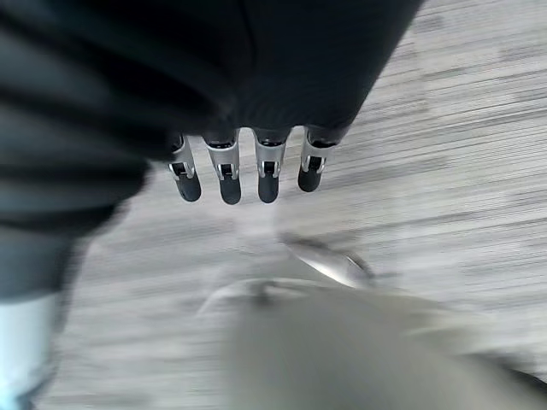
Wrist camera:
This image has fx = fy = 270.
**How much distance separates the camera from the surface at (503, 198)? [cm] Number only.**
54

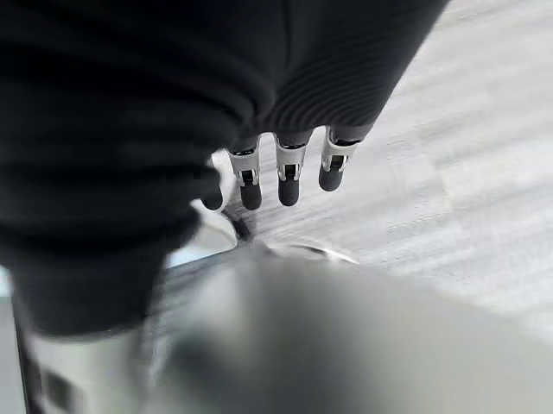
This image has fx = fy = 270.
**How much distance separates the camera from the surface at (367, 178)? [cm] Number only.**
60

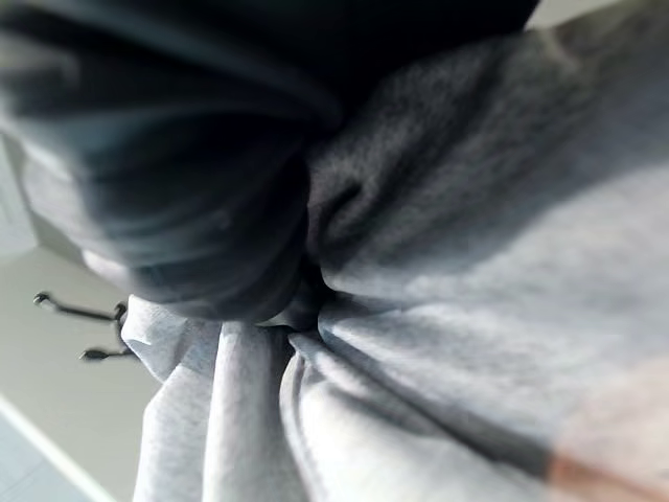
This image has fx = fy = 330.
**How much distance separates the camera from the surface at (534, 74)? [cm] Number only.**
6

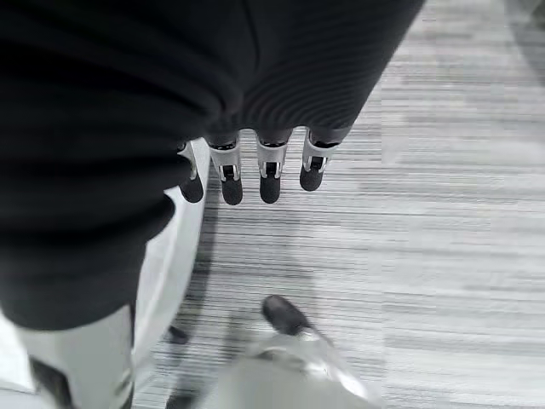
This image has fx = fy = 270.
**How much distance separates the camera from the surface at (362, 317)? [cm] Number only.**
60

